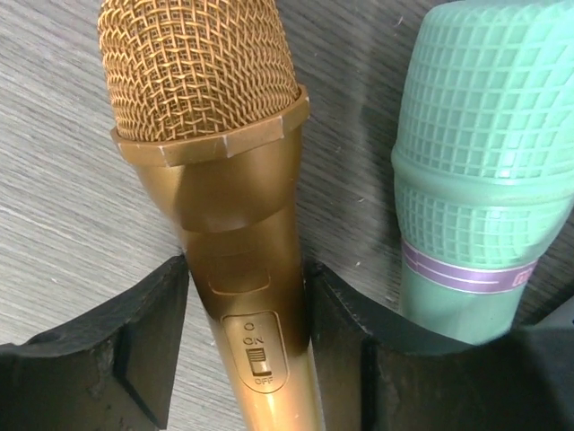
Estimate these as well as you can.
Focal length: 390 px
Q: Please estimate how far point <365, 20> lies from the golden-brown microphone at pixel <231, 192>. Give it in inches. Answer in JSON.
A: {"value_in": 2.6}
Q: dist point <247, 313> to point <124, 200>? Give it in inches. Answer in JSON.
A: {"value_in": 2.4}
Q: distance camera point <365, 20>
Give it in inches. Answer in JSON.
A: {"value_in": 4.4}
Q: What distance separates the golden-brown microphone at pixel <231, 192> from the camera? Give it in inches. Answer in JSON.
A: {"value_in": 3.4}
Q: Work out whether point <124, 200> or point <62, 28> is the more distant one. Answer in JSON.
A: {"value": "point <124, 200>"}
